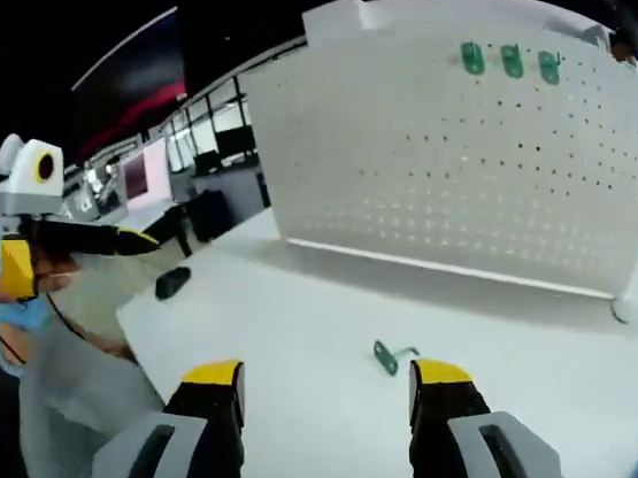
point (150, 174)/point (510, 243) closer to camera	point (510, 243)
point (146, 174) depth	27.0 inches
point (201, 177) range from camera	102.3 inches
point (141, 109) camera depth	20.0 inches
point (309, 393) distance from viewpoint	8.4 inches
